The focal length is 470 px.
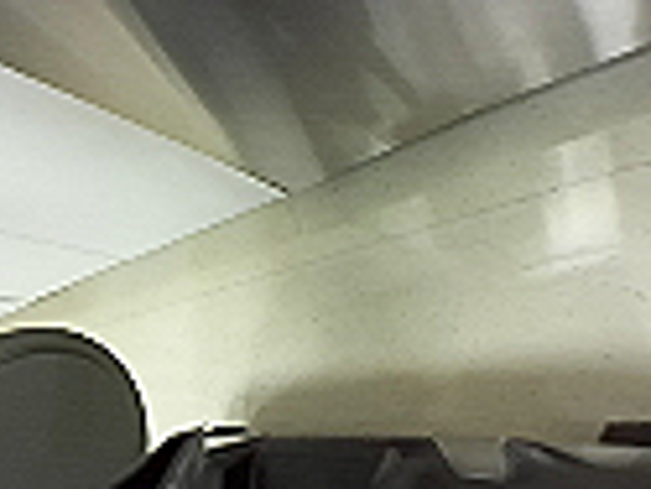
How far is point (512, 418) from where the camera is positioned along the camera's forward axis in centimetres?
63.7

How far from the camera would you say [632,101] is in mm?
622

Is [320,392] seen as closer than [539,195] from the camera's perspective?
No

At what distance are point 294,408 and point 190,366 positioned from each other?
295 millimetres

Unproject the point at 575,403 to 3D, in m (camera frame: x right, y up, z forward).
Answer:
(0.307, -0.196, 0.601)

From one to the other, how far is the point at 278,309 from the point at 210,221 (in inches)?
8.15

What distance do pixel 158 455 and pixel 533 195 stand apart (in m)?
0.655

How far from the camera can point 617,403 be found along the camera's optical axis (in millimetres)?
577

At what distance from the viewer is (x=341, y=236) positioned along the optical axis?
824 mm

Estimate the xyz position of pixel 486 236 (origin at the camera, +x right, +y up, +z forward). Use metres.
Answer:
(0.230, 0.011, 0.689)

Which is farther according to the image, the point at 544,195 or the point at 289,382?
the point at 289,382

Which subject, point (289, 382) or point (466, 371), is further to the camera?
point (289, 382)

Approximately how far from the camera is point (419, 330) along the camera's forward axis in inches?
28.20

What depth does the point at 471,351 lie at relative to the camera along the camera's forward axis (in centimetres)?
67.4

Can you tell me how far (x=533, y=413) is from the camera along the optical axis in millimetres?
625

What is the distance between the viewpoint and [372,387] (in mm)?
739

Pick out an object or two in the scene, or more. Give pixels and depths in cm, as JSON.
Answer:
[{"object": "pale speckled floor", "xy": [445, 299], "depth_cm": 70.6}]

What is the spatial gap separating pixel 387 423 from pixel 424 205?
1.122ft
